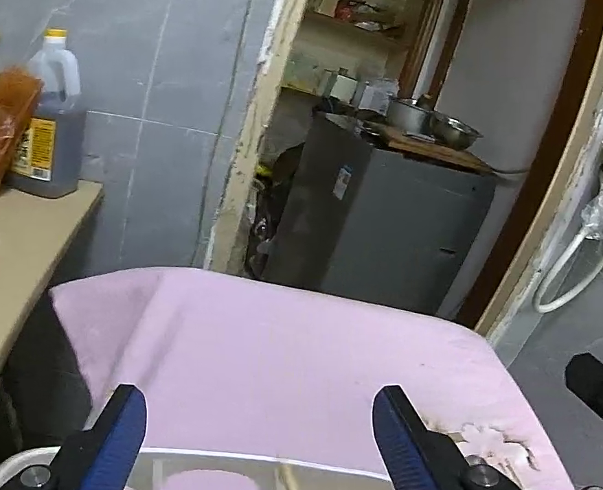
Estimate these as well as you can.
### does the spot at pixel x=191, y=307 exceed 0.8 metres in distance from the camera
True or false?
false

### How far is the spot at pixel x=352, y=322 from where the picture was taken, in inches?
19.6 inches.

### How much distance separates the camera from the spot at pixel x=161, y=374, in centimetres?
I'd estimate 33.3 centimetres.

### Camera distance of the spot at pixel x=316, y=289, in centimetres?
It's roughly 131.3 centimetres from the lens.

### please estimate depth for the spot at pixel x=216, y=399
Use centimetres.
About 33.7 centimetres.

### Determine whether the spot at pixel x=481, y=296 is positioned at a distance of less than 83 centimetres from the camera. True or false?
false

